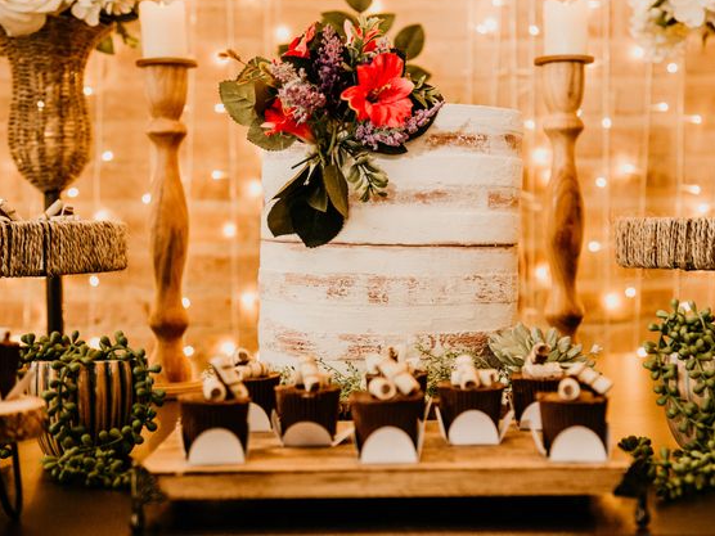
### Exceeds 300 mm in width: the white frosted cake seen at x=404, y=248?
No

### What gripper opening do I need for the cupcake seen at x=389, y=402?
41 mm

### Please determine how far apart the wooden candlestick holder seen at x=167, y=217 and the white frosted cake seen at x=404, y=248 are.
288 mm

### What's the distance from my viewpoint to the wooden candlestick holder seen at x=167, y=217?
1170 mm

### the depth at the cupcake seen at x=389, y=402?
792 mm

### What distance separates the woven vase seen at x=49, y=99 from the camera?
1151 mm

